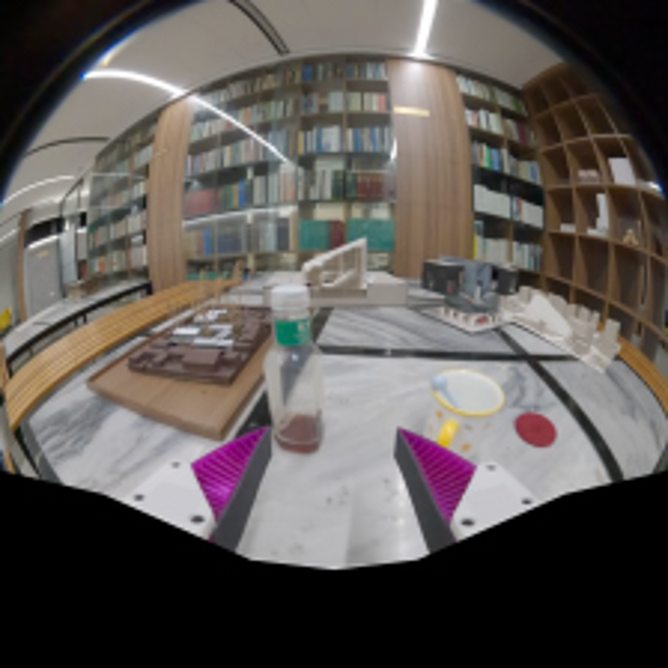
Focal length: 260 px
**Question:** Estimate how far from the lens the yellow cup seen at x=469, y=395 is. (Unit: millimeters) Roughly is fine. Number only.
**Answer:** 318

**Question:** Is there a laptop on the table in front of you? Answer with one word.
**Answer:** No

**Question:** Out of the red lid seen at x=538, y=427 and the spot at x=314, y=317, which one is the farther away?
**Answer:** spot at x=314, y=317

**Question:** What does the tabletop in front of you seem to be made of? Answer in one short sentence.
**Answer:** The tabletop seems to be made of marble.

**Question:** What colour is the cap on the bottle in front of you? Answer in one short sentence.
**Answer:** The bottle's cap is white.

